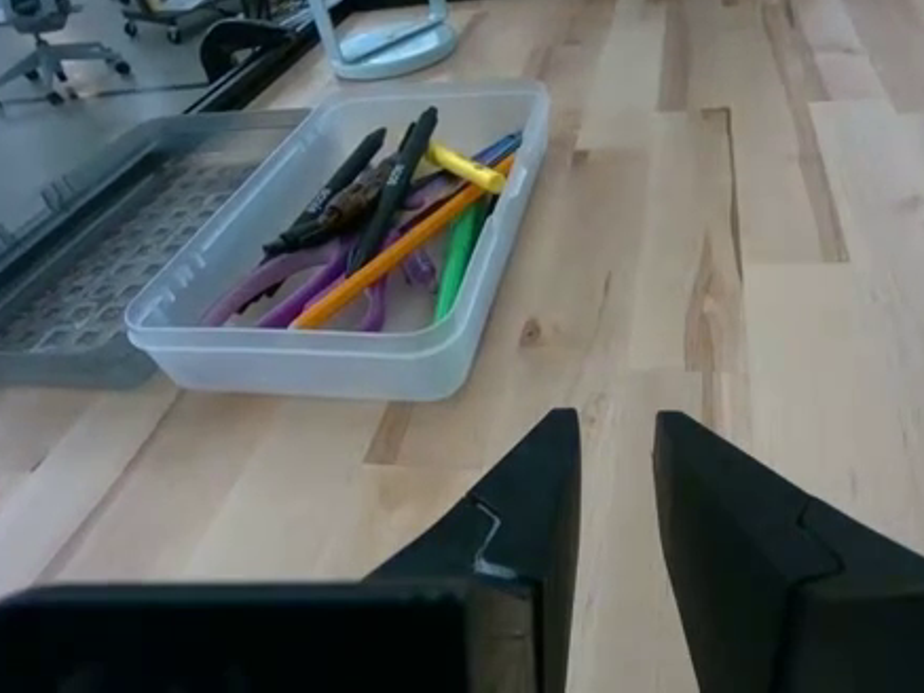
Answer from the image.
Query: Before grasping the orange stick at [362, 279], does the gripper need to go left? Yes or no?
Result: Yes.
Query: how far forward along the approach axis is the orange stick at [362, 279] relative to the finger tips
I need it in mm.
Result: About 181 millimetres.
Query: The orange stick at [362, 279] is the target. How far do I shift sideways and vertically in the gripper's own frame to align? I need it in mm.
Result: Left by 91 millimetres, down by 28 millimetres.
